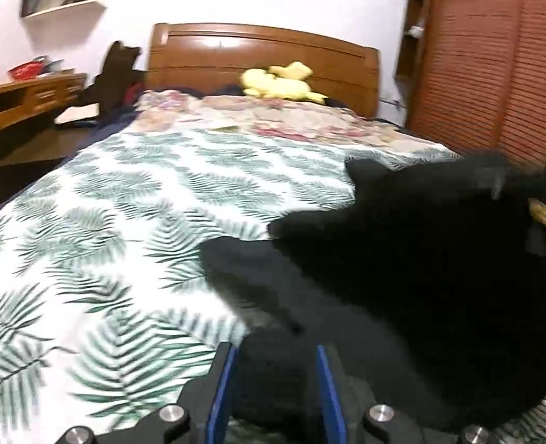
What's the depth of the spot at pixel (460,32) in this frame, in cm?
125.4 centimeters.
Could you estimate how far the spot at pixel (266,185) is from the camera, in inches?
23.4 inches.
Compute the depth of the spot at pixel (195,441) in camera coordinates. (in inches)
2.5 inches.
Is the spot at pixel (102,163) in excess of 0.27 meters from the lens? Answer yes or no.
Yes.
